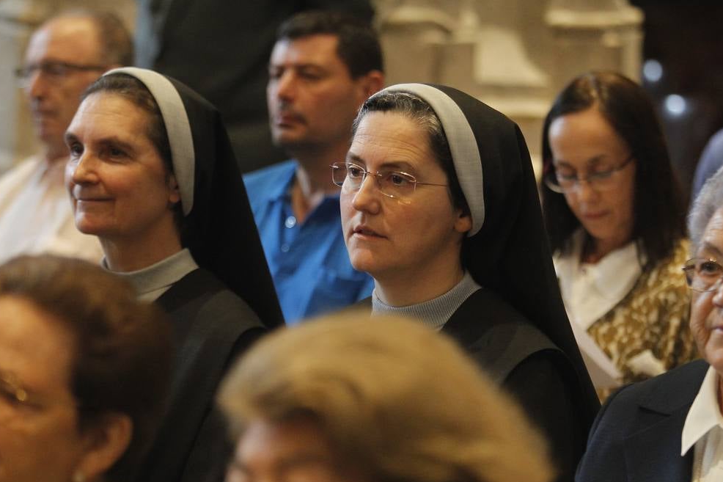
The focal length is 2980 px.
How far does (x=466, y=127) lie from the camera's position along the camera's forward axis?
6.33 m

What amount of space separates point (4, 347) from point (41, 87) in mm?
5713

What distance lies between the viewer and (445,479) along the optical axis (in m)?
3.39

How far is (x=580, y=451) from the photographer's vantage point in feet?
20.7

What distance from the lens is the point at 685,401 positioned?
5.70 m

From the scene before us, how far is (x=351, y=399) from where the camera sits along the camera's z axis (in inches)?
131

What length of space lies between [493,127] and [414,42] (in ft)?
18.2

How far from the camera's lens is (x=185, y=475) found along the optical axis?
598 cm

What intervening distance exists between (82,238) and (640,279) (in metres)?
2.31

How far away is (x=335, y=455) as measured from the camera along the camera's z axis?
338cm

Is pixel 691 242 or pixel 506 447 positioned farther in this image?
pixel 691 242

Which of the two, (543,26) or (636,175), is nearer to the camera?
(636,175)

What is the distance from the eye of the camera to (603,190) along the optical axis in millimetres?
7834

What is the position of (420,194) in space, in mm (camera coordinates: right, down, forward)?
(125, -97, 6292)

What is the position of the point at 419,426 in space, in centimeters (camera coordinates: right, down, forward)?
(6, 21, 336)

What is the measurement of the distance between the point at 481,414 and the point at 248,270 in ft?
11.2

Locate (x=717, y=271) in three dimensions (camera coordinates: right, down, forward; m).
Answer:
(0.67, 0.06, 5.64)

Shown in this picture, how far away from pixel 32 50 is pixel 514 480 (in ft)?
22.6

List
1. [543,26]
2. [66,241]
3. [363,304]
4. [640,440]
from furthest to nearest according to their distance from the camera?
[543,26] > [66,241] > [363,304] > [640,440]

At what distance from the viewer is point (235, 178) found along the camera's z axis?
22.9ft

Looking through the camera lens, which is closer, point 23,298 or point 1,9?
point 23,298

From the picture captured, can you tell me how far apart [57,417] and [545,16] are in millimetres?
8246

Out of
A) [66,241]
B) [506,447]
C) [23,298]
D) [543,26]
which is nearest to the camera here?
[506,447]
